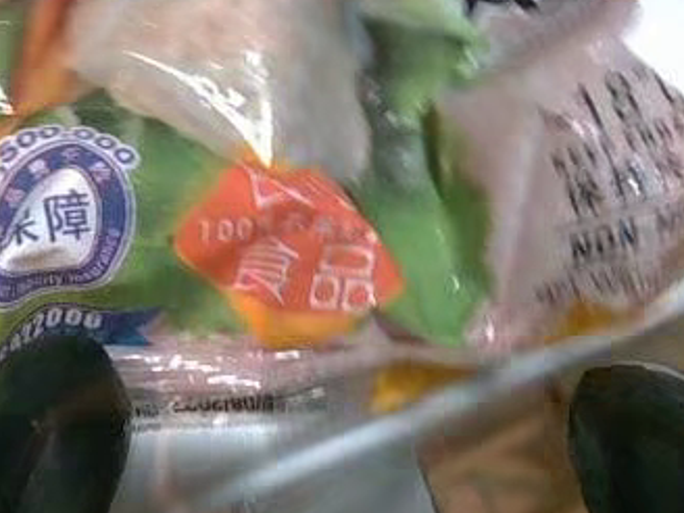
The distance from the camera to the spot at pixel x=349, y=324 is 0.117 metres.
In this image, the depth of the vegetable bag at x=238, y=157 is roughly 0.113 metres.
The image puts the spot at pixel x=11, y=3 at a depth of 0.111 metres.
The distance between the camera and the spot at pixel x=23, y=303 comes out to 0.103 metres.
Looking through the camera, the spot at pixel x=562, y=205 is about 0.134 metres away.
